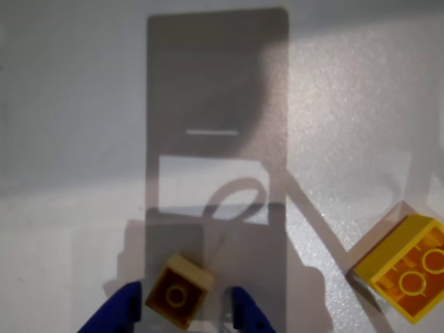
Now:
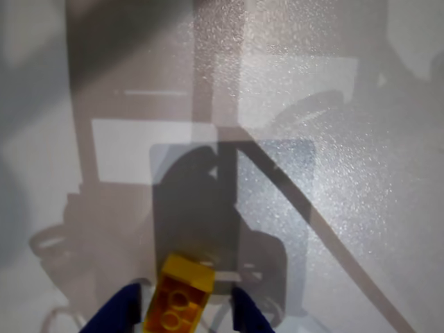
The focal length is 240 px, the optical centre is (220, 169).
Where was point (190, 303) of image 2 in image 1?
moved
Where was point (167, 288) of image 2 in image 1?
moved
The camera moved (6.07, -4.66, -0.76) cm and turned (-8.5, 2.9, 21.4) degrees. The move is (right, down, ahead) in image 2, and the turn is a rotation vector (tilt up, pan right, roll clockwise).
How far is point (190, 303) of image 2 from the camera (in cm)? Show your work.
In image 1: it moved, so can't triangulate
Depth by eye ≈ 11.3 cm
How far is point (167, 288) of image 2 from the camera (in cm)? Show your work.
In image 1: it moved, so can't triangulate
Depth by eye ≈ 11.3 cm
